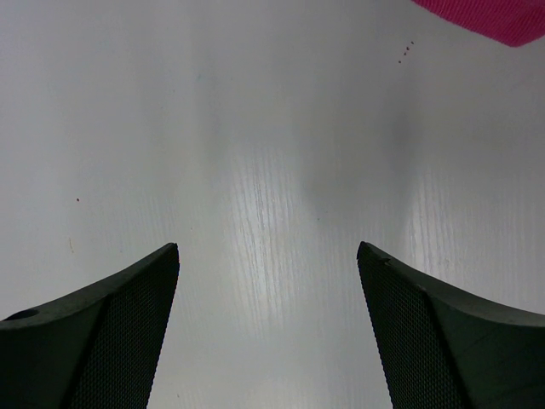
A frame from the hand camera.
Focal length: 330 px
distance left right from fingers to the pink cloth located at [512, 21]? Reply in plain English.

Should be 8.7 cm to the right.

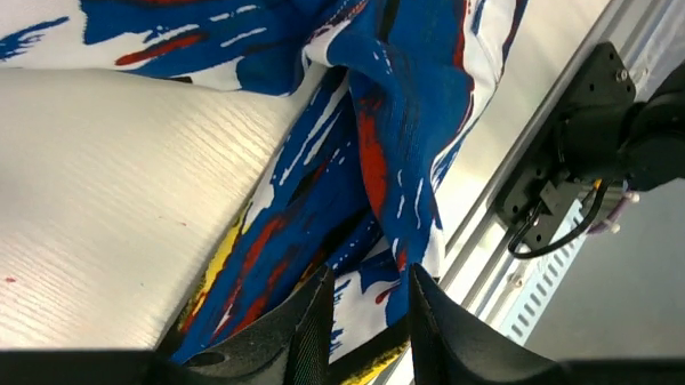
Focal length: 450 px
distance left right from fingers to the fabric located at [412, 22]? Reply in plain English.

Should be 2.5 cm to the right.

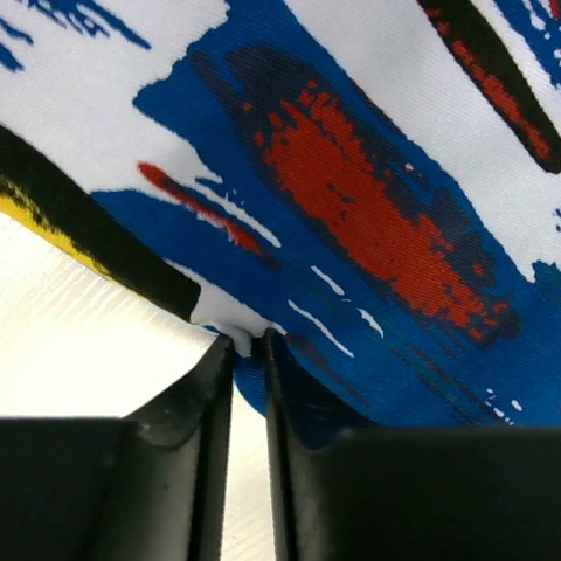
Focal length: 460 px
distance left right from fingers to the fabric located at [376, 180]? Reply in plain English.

Should be 3.6 cm to the right.

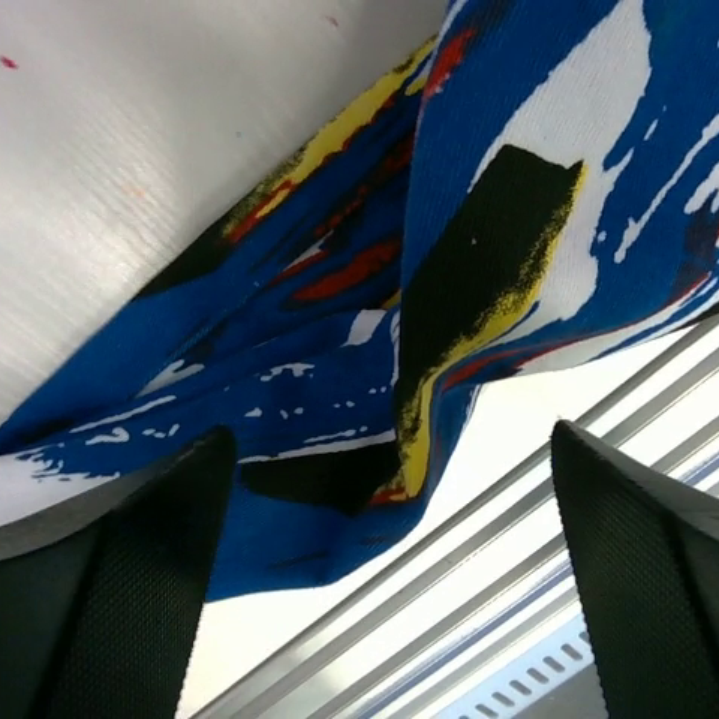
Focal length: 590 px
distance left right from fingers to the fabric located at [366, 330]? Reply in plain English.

Should be 0.7 cm to the left.

